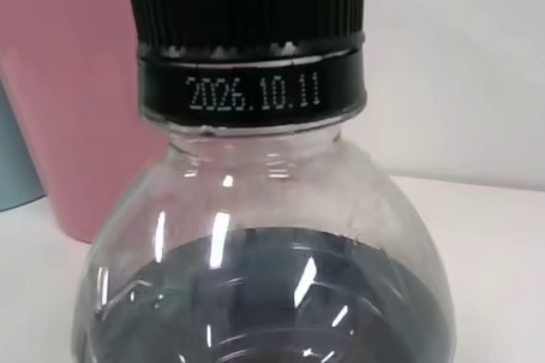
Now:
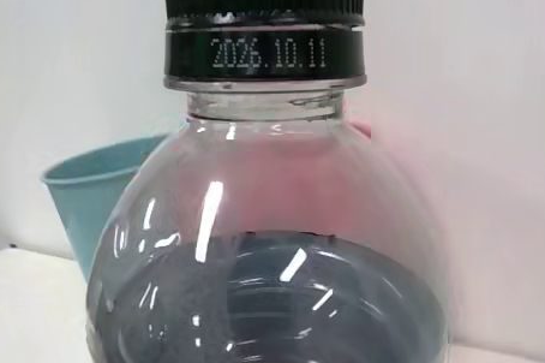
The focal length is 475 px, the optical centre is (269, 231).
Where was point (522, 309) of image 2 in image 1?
[366, 113]
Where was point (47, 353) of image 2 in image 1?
out of view
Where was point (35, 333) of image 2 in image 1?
out of view
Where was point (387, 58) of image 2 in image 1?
out of view
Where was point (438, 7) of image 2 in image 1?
out of view
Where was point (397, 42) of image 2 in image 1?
out of view
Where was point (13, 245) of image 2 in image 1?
out of view
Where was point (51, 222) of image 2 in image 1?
out of view
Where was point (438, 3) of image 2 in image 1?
out of view
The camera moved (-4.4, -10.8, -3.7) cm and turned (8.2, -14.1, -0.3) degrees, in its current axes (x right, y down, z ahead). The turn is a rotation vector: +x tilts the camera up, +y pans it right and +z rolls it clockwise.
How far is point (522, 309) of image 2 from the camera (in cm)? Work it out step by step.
Same point in image 1: (366, 113)
Lens distortion: small
Without the rotation = (366, 113) rotated by (-8.2, 14.1, 0.3) degrees = (493, 177)
Shift in y = 177 − 309 = -132 px
Pixels from centre = 177 − 231 = -54 px
Depth = (focal length × move down − pixels from centre × move ahead) / shift = (475 × (-10.8) − (-54) × (-3.7)) / (-132) = (-5130 − 199.8) / (-132) = -5329.8 / (-132) = 40.4 cm
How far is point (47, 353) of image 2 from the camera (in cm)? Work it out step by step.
Same point in image 1: out of view, so can't triangulate
Depth ≈ 56.7 cm
